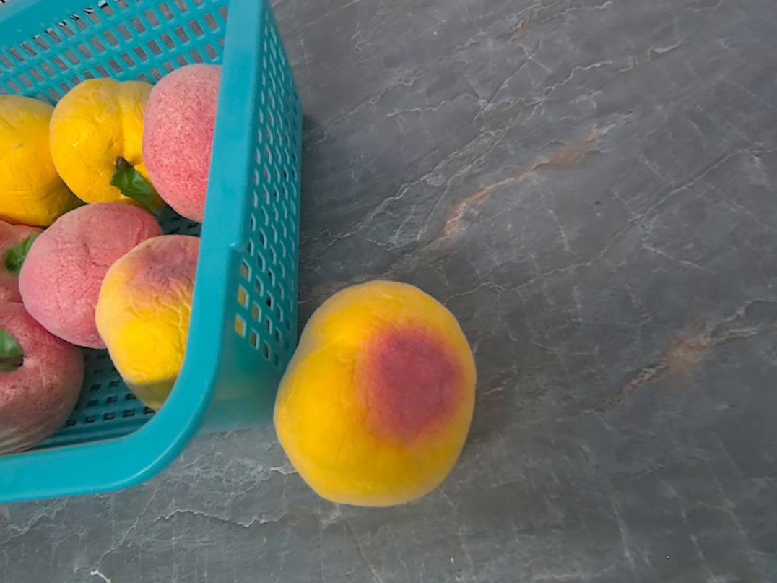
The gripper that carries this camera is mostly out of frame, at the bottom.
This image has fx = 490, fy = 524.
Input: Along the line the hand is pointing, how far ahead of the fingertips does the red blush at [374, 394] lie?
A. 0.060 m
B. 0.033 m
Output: A.
